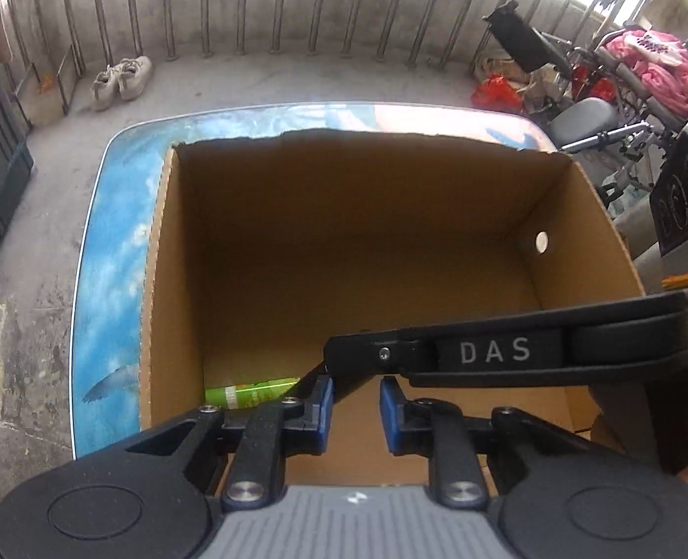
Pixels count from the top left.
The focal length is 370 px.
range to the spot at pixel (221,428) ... 9 cm
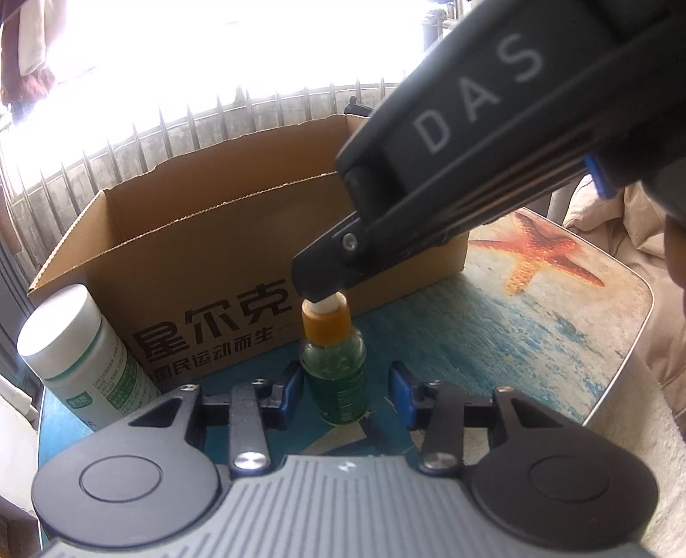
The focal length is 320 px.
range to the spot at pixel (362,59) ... 143 cm
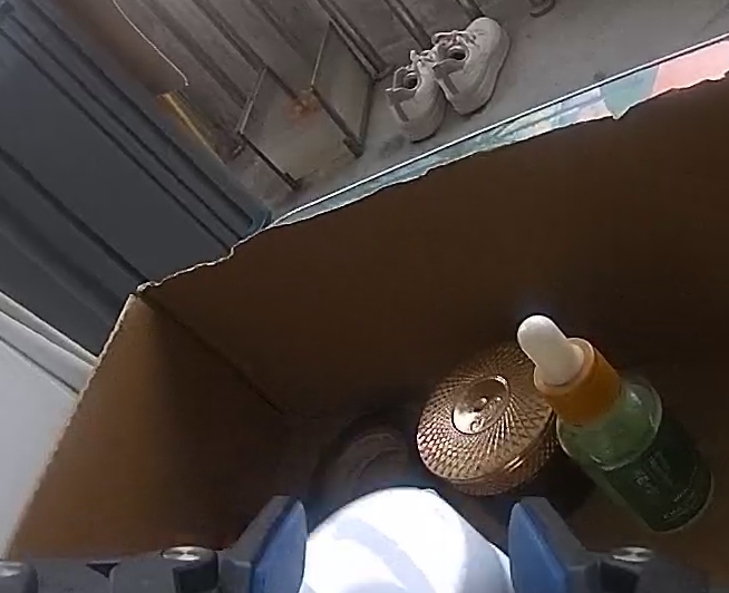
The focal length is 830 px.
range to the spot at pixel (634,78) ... 45 cm
